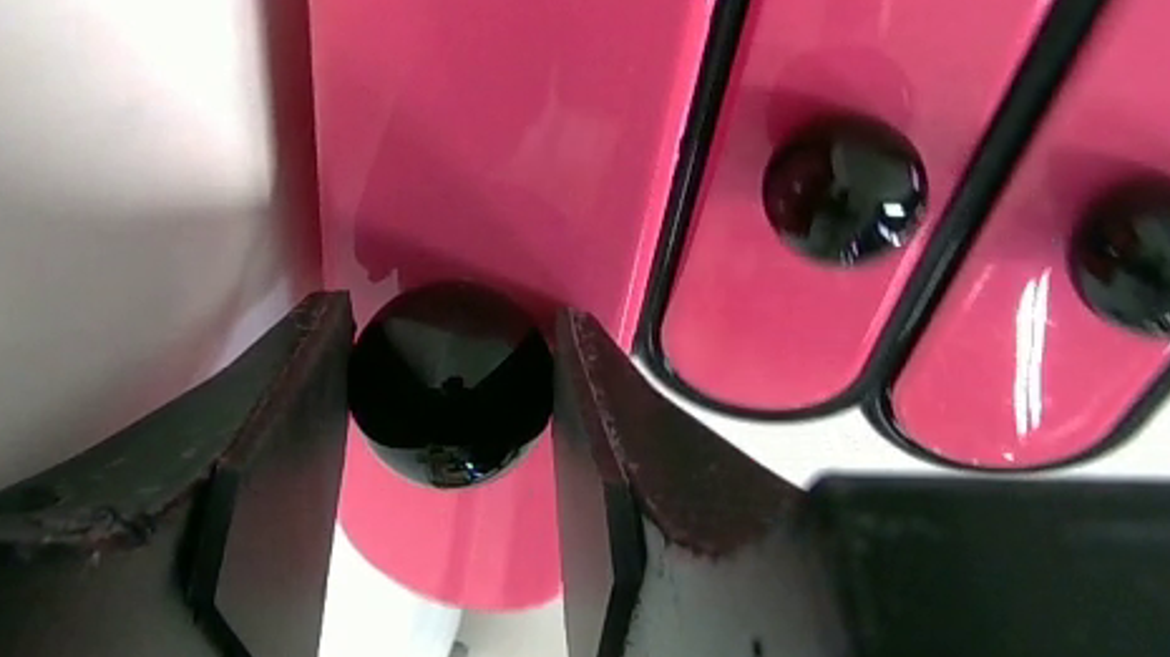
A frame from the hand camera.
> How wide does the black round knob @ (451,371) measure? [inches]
1.1in
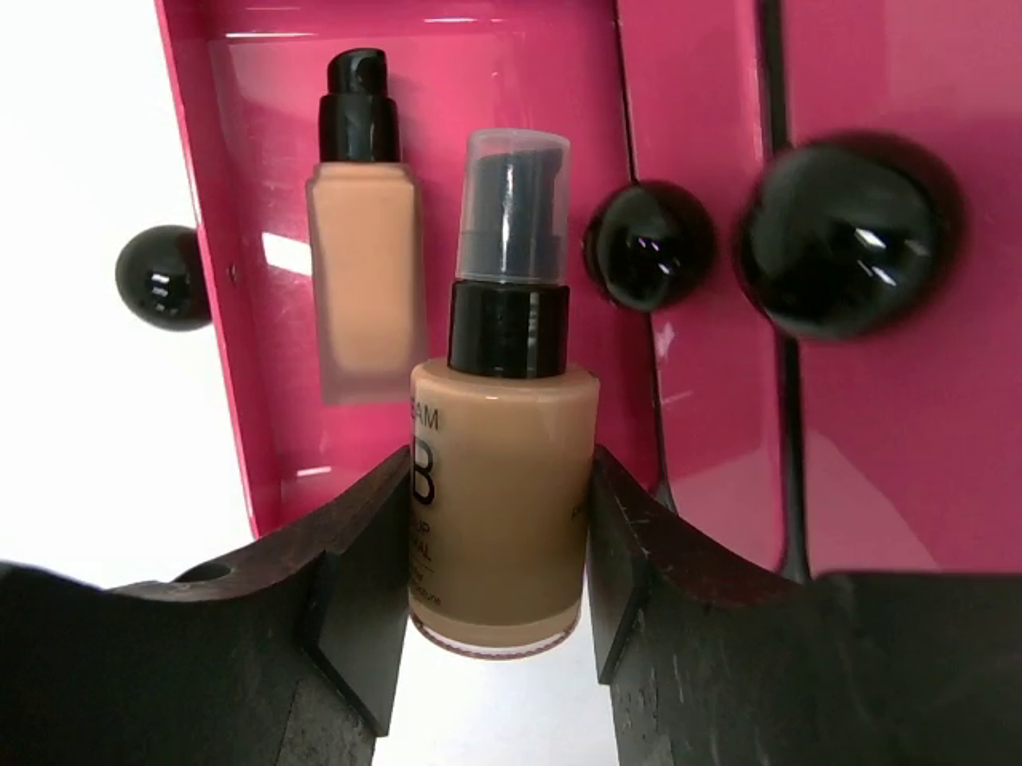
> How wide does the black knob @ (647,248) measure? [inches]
1.1in
